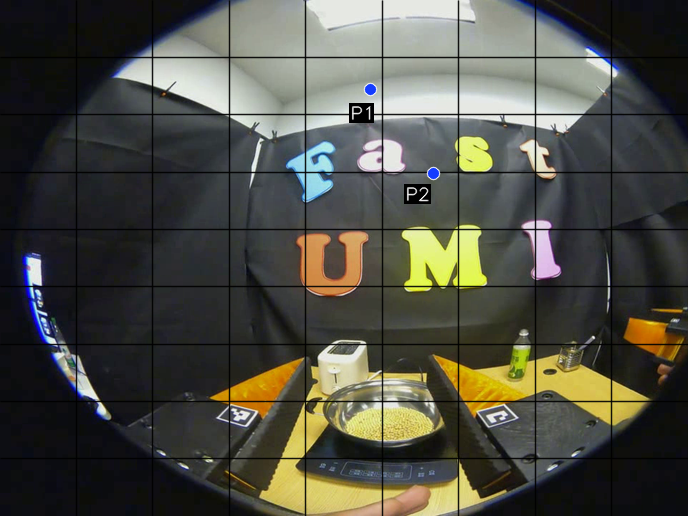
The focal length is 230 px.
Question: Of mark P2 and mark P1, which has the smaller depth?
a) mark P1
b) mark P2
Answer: b

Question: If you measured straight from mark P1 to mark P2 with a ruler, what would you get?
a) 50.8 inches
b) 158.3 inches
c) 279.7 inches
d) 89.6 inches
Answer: a

